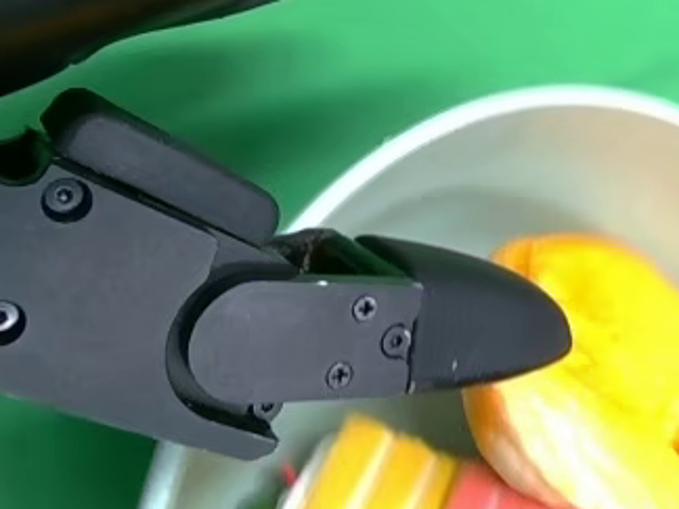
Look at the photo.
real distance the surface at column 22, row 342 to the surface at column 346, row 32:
19 cm.
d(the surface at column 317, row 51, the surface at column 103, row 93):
7 cm.
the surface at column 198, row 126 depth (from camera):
24 cm.
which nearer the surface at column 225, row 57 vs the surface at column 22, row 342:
The surface at column 22, row 342.
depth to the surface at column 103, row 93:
24 cm.
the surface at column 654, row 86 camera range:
30 cm.
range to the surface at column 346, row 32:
26 cm.
